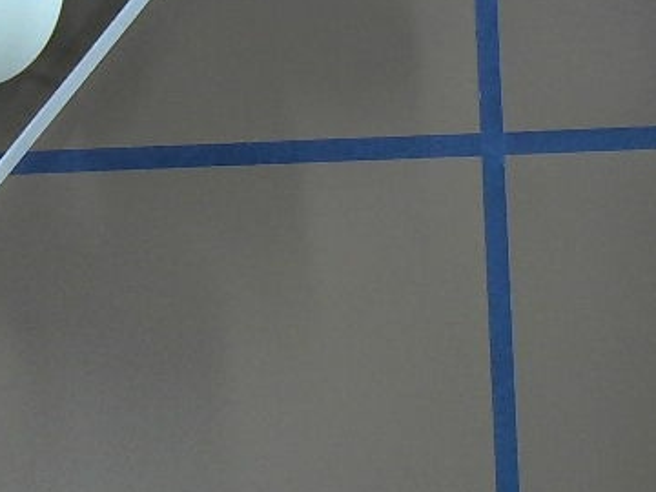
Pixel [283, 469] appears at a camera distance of 375 mm.
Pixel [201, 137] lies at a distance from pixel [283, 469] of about 147 mm.
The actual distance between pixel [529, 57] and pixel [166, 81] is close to 158 mm.
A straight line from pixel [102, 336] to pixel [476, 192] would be 173 mm long.
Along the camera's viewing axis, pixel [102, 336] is 377 mm out.
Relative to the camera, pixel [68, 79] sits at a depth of 370 mm.
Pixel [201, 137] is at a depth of 370 mm.
